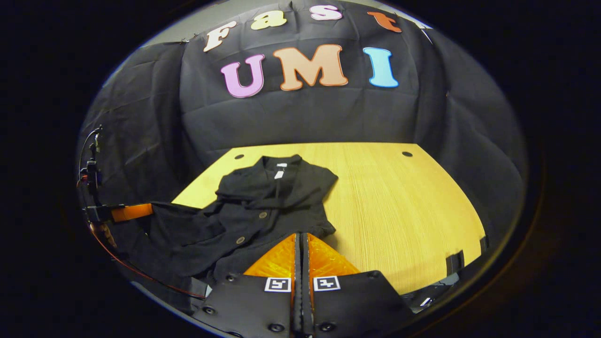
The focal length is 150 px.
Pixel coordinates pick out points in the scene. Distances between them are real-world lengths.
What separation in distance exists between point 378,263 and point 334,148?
2.128ft

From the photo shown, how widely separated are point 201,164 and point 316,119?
3.257ft

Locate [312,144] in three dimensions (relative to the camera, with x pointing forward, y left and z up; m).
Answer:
(0.824, -0.084, 0.246)

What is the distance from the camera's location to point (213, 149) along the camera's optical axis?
1005mm

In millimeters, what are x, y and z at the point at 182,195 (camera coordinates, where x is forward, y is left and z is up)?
(460, 428, -48)

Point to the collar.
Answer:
(277,171)

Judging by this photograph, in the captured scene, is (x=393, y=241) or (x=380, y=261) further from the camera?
(x=393, y=241)

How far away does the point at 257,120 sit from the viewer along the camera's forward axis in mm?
838

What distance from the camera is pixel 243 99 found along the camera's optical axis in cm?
74.6

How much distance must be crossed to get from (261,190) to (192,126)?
3.166 feet

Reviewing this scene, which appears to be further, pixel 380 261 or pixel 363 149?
pixel 363 149

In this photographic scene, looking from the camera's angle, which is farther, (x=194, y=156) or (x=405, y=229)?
(x=194, y=156)

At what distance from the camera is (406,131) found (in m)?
0.693

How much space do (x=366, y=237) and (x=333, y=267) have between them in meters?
0.236

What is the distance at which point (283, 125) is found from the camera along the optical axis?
0.840 meters

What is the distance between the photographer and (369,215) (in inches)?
13.08

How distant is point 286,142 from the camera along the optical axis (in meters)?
0.909

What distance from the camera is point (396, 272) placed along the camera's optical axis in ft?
0.629
